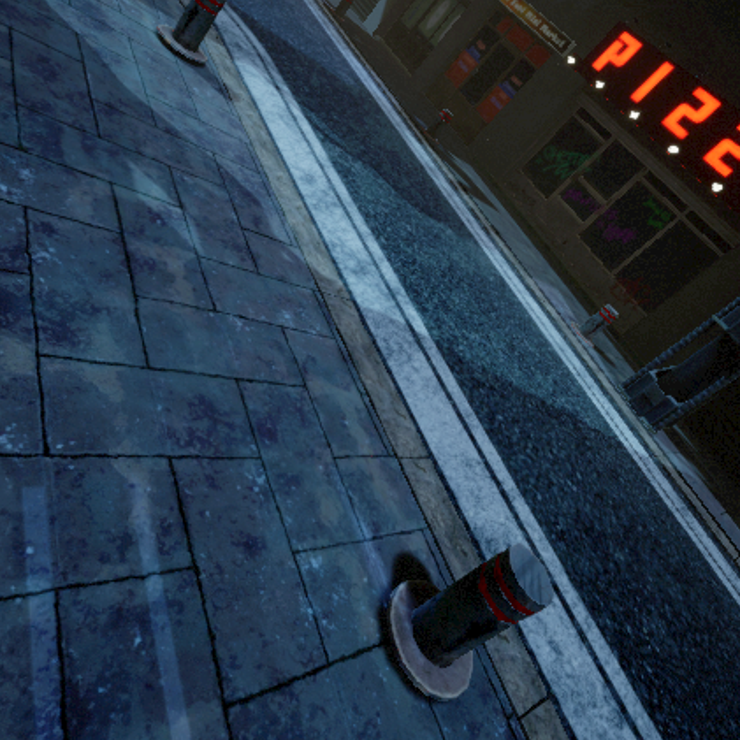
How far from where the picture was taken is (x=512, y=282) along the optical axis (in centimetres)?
738

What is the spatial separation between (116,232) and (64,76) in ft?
4.49

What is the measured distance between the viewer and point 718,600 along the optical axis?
195 inches

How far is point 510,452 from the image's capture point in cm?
410

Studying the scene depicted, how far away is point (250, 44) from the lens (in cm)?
637

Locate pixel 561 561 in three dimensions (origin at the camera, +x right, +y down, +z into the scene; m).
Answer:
(1.21, 1.18, 3.60)

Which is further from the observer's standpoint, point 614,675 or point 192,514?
point 614,675

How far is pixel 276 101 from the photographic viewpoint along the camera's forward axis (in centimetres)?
569

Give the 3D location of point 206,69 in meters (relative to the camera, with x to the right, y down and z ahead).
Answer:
(-1.48, -2.74, 4.94)

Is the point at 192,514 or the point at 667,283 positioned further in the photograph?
the point at 667,283

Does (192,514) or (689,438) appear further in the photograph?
(689,438)

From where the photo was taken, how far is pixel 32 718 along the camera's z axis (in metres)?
1.49

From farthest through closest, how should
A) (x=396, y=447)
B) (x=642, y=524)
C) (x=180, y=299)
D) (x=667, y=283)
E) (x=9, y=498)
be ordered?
(x=667, y=283) → (x=642, y=524) → (x=396, y=447) → (x=180, y=299) → (x=9, y=498)

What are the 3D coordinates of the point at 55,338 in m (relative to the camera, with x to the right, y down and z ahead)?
(-1.17, -0.13, 2.17)

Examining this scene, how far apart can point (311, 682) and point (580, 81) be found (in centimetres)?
1143

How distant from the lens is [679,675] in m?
3.68

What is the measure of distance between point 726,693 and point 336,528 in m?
3.31

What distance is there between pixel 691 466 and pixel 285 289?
6.18 m

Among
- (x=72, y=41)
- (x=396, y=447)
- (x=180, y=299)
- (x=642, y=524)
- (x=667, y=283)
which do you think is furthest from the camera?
(x=667, y=283)

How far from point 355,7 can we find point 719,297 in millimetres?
13047

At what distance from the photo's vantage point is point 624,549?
4.34 m

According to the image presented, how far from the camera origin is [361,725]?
80.4 inches

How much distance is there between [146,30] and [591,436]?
5445 millimetres
